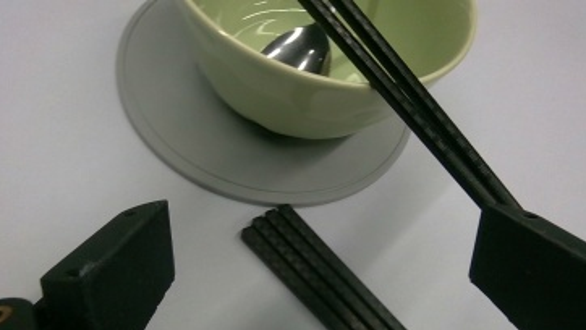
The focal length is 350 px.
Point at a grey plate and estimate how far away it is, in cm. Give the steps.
Pixel: (261, 167)
Endpoints: (118, 57), (365, 187)
Size in pixels = sqrt((365 - 118)^2 + (187 - 57)^2) = 279 px
Actual size ≈ 13.7 cm
Depth = focal length * actual size / size in pixels = 350 * 13.7 / 279 = 17.2 cm
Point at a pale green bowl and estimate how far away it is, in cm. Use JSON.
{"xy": [306, 105], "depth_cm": 12.1}
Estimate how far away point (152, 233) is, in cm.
8.1
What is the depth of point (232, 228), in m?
0.151
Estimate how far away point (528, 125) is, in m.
0.220
